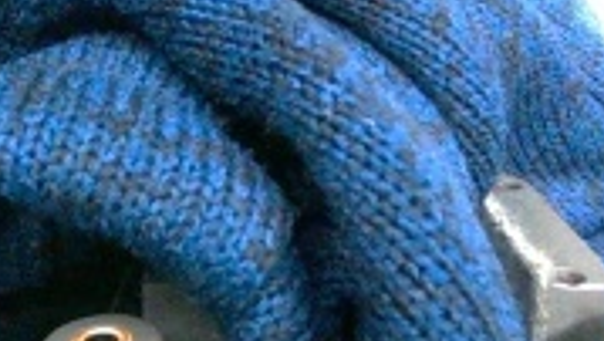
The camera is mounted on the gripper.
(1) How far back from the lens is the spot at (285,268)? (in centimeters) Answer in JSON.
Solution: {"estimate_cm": 7.1}
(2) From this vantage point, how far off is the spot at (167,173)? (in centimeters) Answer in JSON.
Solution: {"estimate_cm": 6.7}
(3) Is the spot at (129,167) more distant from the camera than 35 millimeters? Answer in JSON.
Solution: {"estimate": true}
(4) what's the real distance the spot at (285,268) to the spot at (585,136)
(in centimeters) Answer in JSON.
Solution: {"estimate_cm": 5.2}
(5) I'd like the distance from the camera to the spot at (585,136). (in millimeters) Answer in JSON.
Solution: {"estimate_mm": 101}
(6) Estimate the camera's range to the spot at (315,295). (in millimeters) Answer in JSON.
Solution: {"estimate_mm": 73}
